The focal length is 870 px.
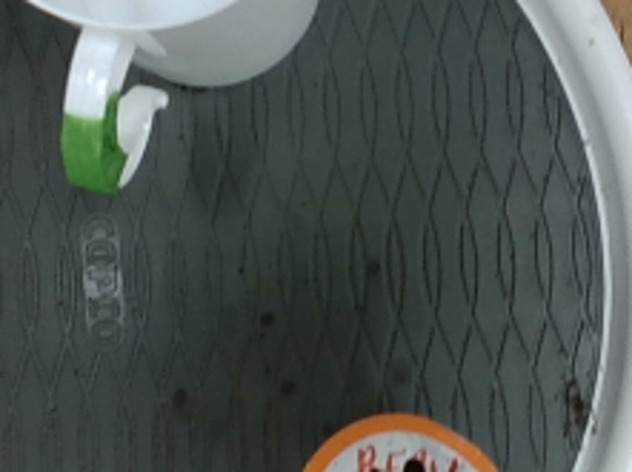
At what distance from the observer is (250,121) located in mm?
240

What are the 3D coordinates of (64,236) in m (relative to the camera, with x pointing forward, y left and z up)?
(0.240, 0.068, 0.000)

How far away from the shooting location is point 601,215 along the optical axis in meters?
0.234

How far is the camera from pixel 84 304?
0.239 meters

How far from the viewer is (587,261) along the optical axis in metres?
0.235

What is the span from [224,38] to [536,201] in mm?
98

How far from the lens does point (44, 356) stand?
238 millimetres

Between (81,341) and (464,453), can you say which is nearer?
(464,453)

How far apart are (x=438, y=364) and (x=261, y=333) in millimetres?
49

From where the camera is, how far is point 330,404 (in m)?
0.235

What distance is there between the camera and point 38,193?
241mm

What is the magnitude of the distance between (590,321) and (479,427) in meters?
0.041

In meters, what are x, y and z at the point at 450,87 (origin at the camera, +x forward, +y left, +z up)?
(0.238, -0.037, 0.041)

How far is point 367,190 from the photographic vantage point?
0.781 feet

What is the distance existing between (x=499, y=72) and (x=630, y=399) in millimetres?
93

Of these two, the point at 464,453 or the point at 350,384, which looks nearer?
the point at 464,453

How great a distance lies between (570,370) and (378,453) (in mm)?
69

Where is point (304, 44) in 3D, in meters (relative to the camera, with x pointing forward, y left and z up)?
(0.240, 0.003, 0.053)

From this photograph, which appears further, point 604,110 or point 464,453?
point 604,110

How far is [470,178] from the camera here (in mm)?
237
